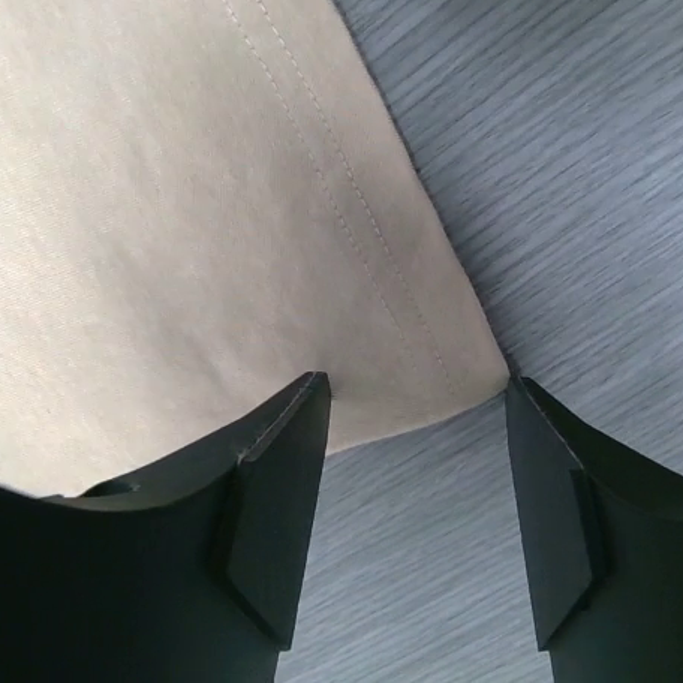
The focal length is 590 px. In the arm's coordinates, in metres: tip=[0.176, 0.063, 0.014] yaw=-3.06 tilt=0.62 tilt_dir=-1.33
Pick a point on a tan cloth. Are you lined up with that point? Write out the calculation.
Tan cloth: at (192, 222)
Going straight down, the gripper lands at: (417, 386)
Error right in the image: about -0.057 m
Error up in the image: about 0.042 m
Image right, in the arm's axes = (cos(yaw), sin(yaw)) = (cos(-3.06), sin(-3.06)) = (-0.997, -0.082)
Image up, in the arm's axes = (-sin(yaw), cos(yaw)) = (0.082, -0.997)
Move = error right * image right + error up * image up = -0.057 * (-0.997, -0.082) + 0.042 * (0.082, -0.997) = (0.060, -0.037) m
New position = tip + move = (0.176, 0.063) + (0.060, -0.037) = (0.236, 0.026) m
Length of the move = sqrt(0.060^2 + (-0.037)^2) = 0.070 m
Lined up (within 0.02 m)? 0.070 >= 0.02, so no
